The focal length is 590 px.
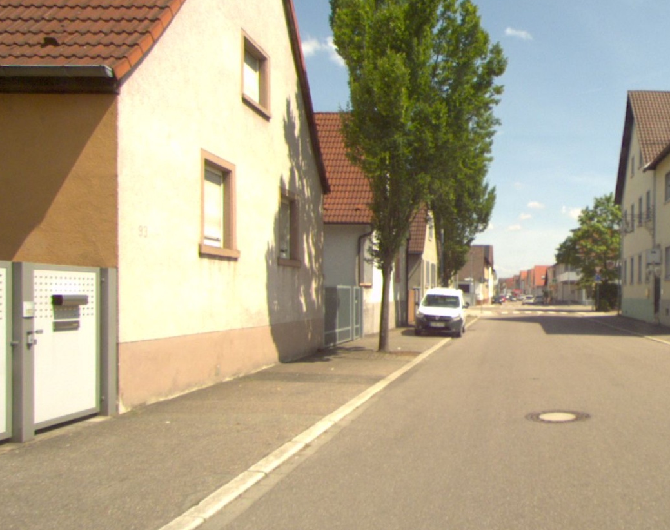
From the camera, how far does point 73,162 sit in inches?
323

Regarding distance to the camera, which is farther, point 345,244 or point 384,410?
point 345,244

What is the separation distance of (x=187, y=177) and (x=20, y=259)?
7.67ft

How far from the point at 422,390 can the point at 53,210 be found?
5.72 metres

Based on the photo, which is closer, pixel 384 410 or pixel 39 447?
pixel 39 447

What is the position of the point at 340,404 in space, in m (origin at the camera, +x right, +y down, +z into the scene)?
(0.16, 2.07, 8.96)

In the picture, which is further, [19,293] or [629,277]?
[629,277]

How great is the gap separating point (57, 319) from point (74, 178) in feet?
6.08

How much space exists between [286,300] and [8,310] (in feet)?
22.7

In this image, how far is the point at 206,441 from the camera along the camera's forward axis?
6.99 meters

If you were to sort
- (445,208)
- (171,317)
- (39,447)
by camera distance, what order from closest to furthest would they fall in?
(39,447) < (171,317) < (445,208)

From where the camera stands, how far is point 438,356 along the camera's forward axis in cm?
1553

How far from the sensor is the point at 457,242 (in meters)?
25.3

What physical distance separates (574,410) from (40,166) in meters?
7.22

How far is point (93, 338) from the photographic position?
25.8 feet

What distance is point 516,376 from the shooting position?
11.0 m

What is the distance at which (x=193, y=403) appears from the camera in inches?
371

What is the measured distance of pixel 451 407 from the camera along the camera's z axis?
8419mm

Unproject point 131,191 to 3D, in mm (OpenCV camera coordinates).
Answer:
(-2341, -885, 8411)

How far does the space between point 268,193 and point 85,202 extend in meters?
4.66

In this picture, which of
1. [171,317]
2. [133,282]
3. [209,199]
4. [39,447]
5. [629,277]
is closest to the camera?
[39,447]

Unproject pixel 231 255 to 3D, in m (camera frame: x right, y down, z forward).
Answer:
(-1.57, -0.13, 10.87)

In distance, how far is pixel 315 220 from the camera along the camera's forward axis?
49.7 feet
